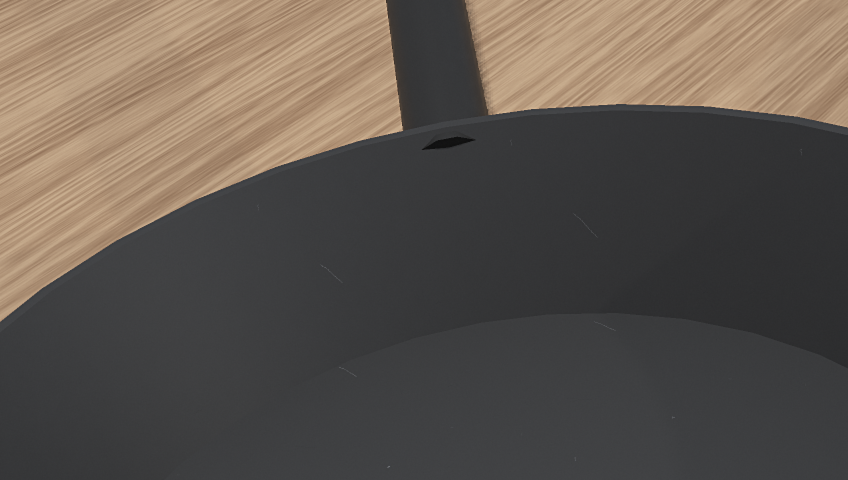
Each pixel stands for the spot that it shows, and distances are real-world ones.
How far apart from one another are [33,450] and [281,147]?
0.557 feet

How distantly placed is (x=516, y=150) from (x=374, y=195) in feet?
0.116

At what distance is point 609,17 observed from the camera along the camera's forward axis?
1.549 ft

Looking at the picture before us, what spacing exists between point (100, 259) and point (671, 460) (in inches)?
5.15

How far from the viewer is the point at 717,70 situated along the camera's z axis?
1.400 feet

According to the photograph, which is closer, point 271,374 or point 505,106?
point 271,374

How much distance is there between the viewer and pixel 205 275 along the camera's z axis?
1.040ft

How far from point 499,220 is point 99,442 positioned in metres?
0.105

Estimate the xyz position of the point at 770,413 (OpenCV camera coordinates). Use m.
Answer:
(0.072, 0.036, 0.287)

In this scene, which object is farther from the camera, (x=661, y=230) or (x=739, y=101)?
(x=739, y=101)

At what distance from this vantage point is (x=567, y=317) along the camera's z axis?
1.073 feet

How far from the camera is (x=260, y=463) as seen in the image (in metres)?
0.302

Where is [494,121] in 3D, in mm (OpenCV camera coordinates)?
(17, -28, 328)

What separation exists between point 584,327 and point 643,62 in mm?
144

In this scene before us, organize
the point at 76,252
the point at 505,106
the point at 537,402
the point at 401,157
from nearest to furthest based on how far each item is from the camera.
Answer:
1. the point at 537,402
2. the point at 401,157
3. the point at 76,252
4. the point at 505,106

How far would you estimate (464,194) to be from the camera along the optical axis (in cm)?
33.0

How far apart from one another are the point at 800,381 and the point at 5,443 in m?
0.166

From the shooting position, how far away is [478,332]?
0.328m

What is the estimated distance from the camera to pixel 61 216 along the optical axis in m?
0.421

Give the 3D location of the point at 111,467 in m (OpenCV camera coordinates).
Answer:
(-0.067, 0.049, 0.296)

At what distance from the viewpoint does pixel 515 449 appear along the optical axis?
0.292 metres

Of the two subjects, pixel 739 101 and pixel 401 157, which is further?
pixel 739 101

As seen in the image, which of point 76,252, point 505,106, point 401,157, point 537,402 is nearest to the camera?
point 537,402
